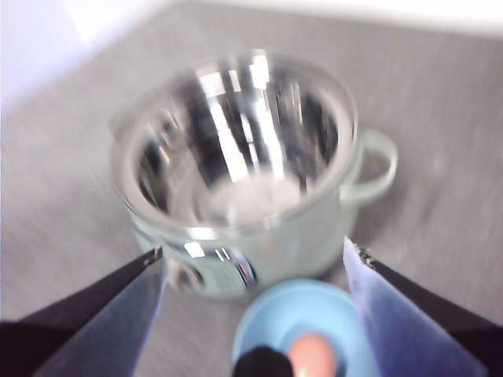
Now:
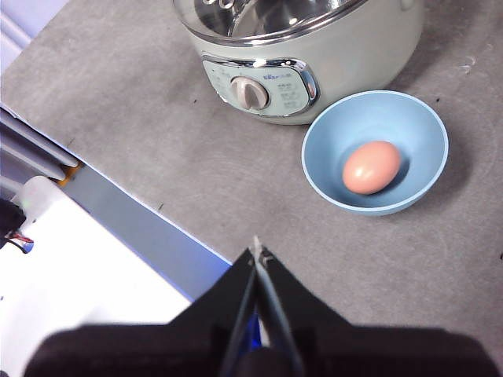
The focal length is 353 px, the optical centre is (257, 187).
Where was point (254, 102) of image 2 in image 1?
[186, 282]
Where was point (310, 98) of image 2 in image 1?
[246, 282]
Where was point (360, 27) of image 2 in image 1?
[300, 229]
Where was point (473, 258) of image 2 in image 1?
out of view
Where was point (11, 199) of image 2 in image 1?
out of view
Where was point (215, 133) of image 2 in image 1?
hidden
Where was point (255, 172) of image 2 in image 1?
[179, 350]
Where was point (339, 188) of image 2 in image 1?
out of view
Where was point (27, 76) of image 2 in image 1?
out of view
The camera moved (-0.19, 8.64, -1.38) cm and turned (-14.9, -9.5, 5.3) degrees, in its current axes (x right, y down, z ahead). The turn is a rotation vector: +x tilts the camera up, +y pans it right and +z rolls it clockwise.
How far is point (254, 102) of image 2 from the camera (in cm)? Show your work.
Same point in image 1: (186, 282)
Lens distortion: small
Corrected for the turn = (186, 282) rotated by (14.9, 9.5, -5.3) degrees = (252, 190)
Disparity in y = 190 - 102 = 88 px
Pixels from centre = 190 - 187 = 3 px
Depth = (focal length · move down - pixels from centre · move ahead) / disparity = (353 · 8.64 - 3 · (-1.38)) / 88 = (3049.92 - (-4.14)) / 88 = 3054.06 / 88 = 34.7 cm
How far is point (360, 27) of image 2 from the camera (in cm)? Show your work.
Same point in image 1: (300, 229)
Lens distortion: small
Corrected for the turn = (300, 229) rotated by (14.9, 9.5, -5.3) degrees = (361, 129)
Disparity in y = 129 - 27 = 102 px
Pixels from centre = 129 - 187 = -58 px
Depth = (focal length · move down - pixels from centre · move ahead) / disparity = (353 · 8.64 - (-58) · (-1.38)) / 102 = (3049.92 - 80.04) / 102 = 2969.88 / 102 = 29.1 cm
